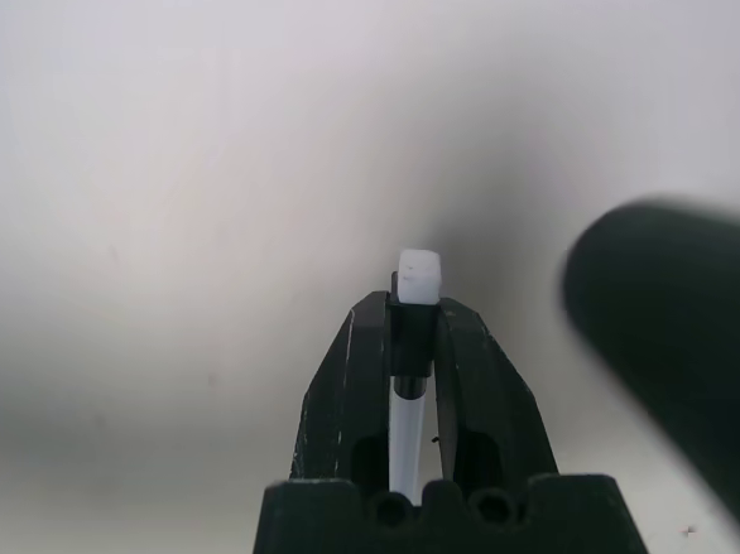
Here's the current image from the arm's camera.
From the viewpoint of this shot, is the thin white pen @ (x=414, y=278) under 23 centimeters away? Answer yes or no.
Yes.
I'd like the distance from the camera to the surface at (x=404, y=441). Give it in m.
0.146 meters.
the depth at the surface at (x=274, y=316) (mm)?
171 millimeters.
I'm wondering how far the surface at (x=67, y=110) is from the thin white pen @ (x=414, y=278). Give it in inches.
4.4 inches.
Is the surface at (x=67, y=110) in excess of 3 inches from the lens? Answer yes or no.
Yes.
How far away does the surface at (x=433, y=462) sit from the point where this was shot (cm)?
18.1 centimeters.
